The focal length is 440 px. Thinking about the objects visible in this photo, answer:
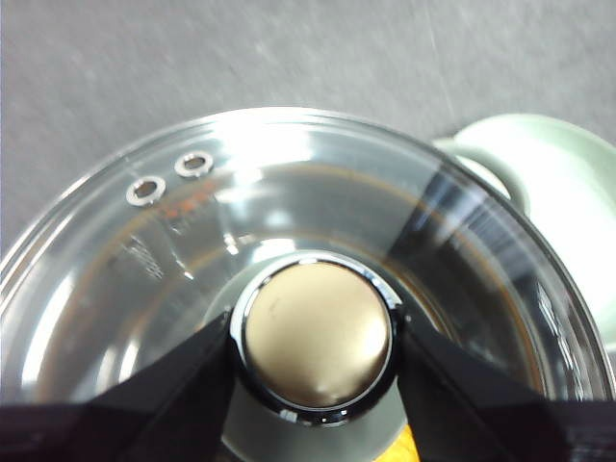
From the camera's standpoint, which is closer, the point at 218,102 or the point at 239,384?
the point at 239,384

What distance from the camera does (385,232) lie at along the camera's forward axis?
0.225m

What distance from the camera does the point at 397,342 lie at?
114 millimetres

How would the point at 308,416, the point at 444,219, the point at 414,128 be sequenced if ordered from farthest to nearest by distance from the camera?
1. the point at 414,128
2. the point at 444,219
3. the point at 308,416

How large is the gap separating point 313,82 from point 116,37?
0.195 m

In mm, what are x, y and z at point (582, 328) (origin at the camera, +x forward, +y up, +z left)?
(173, -38, -106)

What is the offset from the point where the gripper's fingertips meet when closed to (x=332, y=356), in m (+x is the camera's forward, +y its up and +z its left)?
(-0.032, -0.002, -0.004)

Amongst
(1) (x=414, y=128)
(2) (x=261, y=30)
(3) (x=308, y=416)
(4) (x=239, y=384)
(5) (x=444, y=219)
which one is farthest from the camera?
(2) (x=261, y=30)

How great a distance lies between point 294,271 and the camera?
4.34 inches

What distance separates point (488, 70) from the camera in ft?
1.482

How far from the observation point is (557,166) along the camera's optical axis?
0.397m

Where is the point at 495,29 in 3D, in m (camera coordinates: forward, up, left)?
(0.480, 0.221, -0.197)

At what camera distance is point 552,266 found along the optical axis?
0.189 meters

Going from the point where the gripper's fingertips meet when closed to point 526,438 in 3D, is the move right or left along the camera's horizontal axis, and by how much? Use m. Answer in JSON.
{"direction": "right", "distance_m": 0.029}

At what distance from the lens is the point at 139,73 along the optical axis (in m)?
0.407

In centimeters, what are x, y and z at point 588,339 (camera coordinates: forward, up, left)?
(17.2, -4.2, -10.7)

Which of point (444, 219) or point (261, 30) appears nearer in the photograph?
point (444, 219)

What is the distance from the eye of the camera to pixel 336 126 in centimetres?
22.6

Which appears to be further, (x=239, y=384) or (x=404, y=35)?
(x=404, y=35)

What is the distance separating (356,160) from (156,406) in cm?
16.8

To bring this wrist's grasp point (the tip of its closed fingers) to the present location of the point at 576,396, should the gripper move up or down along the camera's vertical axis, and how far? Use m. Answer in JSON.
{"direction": "down", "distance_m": 0.035}

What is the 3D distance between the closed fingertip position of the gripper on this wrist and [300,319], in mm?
29

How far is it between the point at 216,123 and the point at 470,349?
0.160 m

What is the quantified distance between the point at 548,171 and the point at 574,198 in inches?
1.26

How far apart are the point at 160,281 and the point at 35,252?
5.3cm

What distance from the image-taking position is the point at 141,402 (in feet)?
0.257

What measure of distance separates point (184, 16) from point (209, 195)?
1.038 feet
